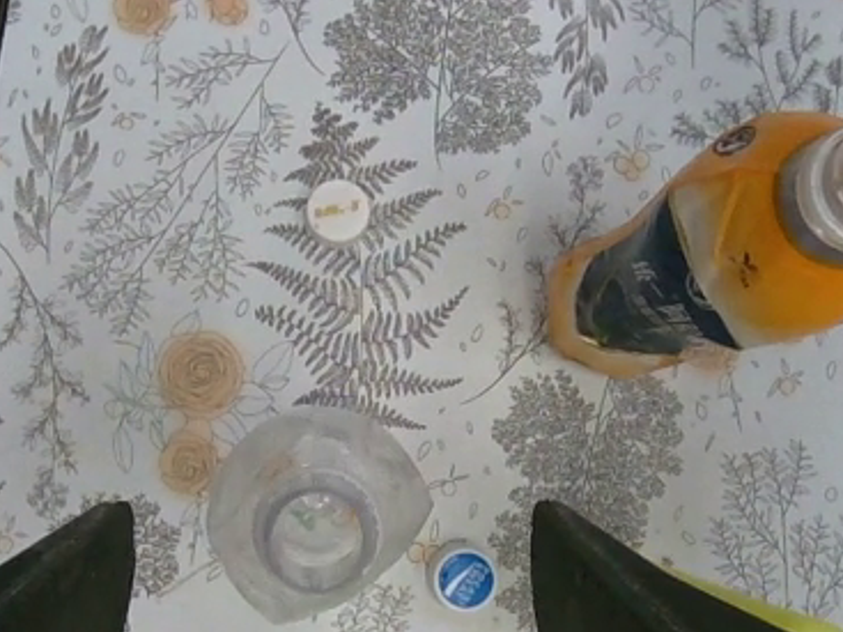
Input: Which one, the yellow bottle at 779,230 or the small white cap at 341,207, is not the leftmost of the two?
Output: the yellow bottle
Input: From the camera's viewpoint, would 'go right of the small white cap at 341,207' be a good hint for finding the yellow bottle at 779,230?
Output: yes
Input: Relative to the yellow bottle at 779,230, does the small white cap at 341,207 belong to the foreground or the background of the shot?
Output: the background
